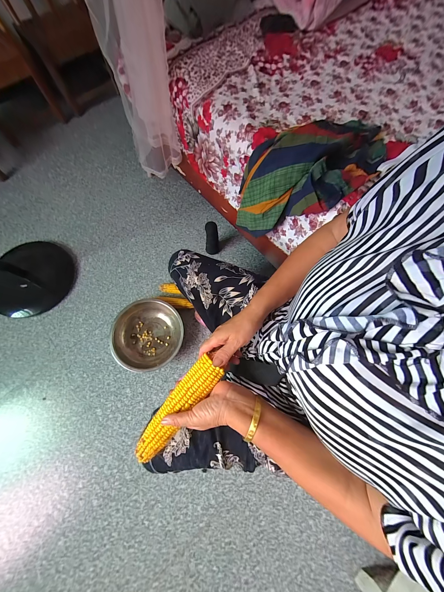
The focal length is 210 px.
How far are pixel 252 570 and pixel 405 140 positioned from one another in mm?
1367

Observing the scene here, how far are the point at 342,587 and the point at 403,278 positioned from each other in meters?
1.057

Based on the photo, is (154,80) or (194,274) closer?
(194,274)

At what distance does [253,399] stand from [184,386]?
112mm

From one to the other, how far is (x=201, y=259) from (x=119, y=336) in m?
0.515

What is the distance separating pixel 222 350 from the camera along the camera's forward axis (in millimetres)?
337

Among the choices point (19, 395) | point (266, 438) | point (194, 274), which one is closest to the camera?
point (266, 438)

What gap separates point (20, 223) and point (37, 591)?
4.732 ft

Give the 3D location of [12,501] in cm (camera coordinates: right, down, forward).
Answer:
(-73.3, 71.6, 67.0)

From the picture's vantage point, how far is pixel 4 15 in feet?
3.234

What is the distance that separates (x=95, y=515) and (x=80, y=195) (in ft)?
4.589

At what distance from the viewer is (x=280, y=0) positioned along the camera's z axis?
74.4cm

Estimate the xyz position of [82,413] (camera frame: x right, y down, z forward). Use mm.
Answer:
(-541, 456, 761)

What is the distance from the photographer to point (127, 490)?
692 mm

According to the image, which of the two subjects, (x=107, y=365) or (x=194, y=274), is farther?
(x=107, y=365)

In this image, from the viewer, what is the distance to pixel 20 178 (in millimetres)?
1119

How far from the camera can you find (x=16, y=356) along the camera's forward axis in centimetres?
81.3

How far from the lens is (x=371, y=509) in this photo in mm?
229

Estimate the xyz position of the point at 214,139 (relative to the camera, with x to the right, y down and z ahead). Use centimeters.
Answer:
(-2.7, -47.6, 63.4)

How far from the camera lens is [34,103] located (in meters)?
1.152

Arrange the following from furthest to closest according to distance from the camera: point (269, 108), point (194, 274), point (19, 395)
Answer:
point (19, 395), point (269, 108), point (194, 274)

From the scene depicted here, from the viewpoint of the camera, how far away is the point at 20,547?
0.634 metres

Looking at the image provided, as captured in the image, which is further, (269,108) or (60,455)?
(60,455)
